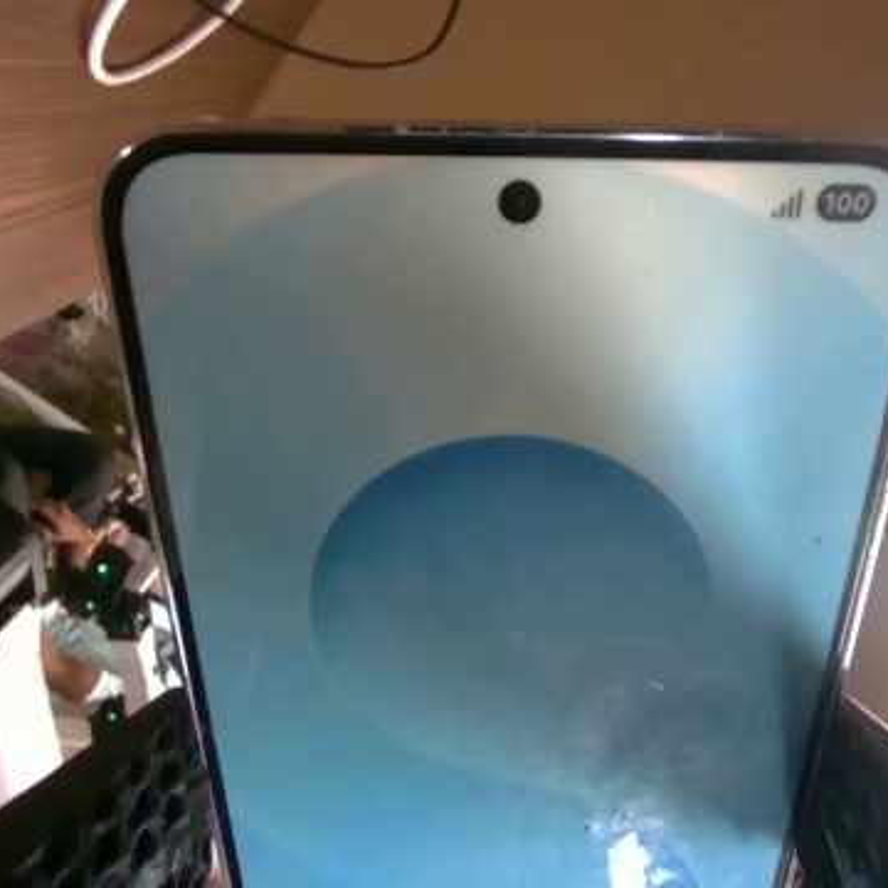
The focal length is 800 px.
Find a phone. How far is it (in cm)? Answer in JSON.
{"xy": [524, 356], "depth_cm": 7.4}
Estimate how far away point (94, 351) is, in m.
2.363
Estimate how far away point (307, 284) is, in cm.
7.2
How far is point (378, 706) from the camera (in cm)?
8.8
